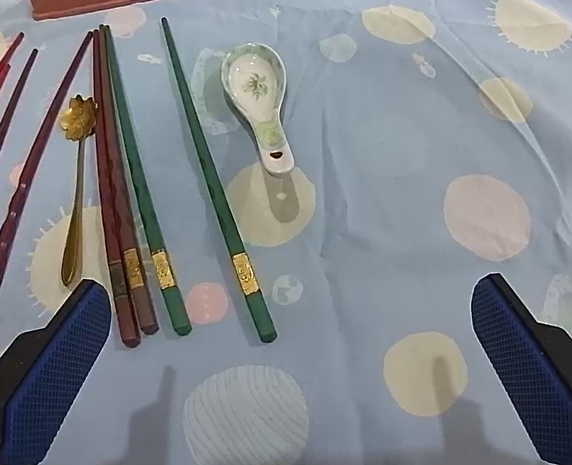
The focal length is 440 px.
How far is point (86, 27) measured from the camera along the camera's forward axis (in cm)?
29.5

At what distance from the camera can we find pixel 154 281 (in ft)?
0.642

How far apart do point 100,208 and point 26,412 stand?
0.155 meters

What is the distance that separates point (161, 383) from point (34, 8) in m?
0.330

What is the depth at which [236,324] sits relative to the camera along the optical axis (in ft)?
0.604

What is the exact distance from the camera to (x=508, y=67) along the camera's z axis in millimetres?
247

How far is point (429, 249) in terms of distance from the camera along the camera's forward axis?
0.195 meters

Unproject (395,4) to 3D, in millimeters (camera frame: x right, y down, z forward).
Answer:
(80, -163, 287)

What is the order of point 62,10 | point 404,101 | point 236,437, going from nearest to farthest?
point 236,437, point 404,101, point 62,10

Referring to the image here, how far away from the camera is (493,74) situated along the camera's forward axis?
243 mm

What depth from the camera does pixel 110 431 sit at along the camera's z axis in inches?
6.31

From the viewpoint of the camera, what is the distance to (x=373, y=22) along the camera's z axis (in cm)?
27.2

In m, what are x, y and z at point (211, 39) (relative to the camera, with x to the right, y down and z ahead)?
(-0.051, -0.127, 0.276)

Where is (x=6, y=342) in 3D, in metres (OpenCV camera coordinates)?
(-0.131, 0.057, 0.178)

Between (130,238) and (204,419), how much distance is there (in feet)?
0.292

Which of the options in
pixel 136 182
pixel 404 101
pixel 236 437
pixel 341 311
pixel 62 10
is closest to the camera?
pixel 236 437

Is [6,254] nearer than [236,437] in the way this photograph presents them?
No

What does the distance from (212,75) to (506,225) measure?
0.188 metres

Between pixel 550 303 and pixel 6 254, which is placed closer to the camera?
pixel 550 303

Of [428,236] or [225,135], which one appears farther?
[225,135]

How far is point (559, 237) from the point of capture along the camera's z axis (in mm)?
190

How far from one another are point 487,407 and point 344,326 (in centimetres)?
6.8
